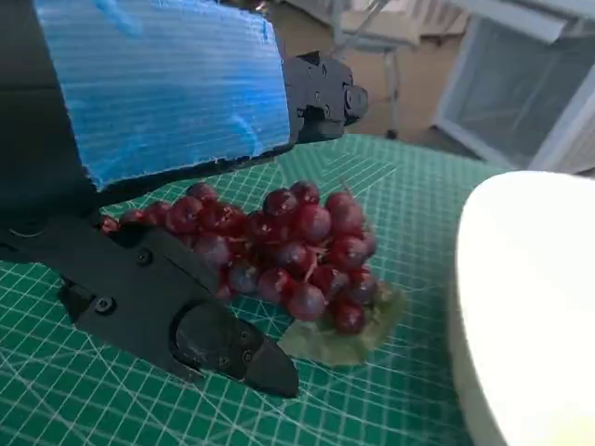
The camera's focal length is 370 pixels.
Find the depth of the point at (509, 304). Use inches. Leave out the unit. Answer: 8.8
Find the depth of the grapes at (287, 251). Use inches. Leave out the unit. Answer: 6.9
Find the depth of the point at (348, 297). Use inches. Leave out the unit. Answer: 7.4
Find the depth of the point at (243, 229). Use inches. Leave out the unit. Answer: 7.5
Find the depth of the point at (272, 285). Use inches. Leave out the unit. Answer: 6.8
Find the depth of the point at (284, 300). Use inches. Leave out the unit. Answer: 6.9
